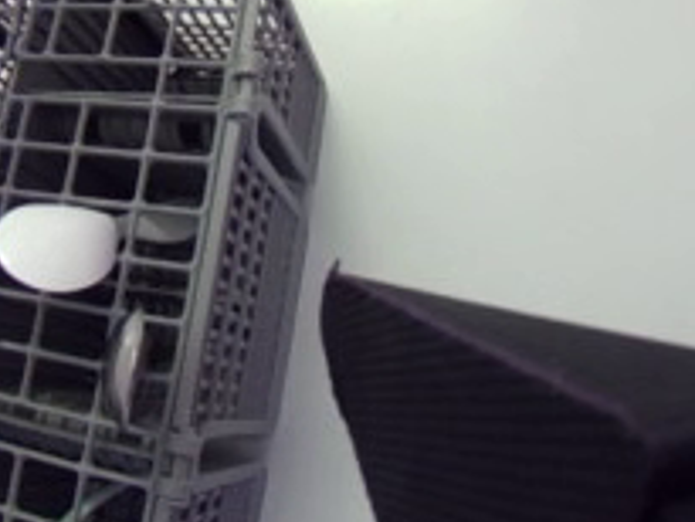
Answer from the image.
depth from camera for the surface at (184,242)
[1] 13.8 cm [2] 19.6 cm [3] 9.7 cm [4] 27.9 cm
2
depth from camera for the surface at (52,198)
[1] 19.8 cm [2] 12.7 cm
1
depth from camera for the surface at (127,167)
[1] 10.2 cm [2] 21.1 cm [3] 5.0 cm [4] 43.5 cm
2
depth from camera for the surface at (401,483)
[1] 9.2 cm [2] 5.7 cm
1
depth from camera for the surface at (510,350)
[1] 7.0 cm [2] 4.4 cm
1
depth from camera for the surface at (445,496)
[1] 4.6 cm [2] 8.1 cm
2
